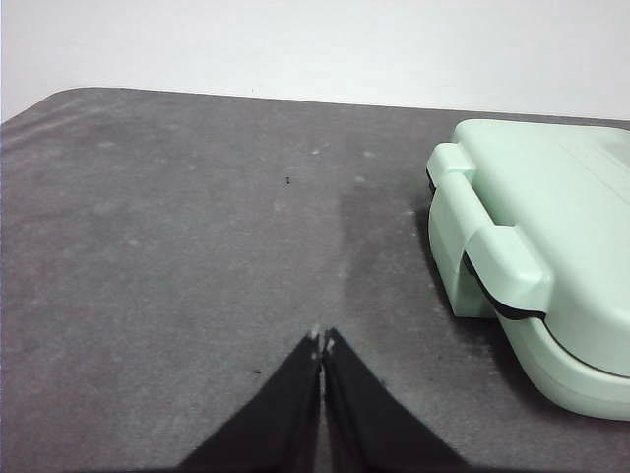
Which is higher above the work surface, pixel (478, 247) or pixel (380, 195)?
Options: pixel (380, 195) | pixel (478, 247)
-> pixel (478, 247)
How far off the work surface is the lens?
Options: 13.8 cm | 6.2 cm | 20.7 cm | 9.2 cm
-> 20.7 cm
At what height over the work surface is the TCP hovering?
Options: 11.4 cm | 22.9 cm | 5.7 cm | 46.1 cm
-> 11.4 cm
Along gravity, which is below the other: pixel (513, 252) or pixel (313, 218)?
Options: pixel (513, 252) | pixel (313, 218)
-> pixel (313, 218)
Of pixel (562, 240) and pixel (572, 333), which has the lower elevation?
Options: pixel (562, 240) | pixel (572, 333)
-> pixel (572, 333)
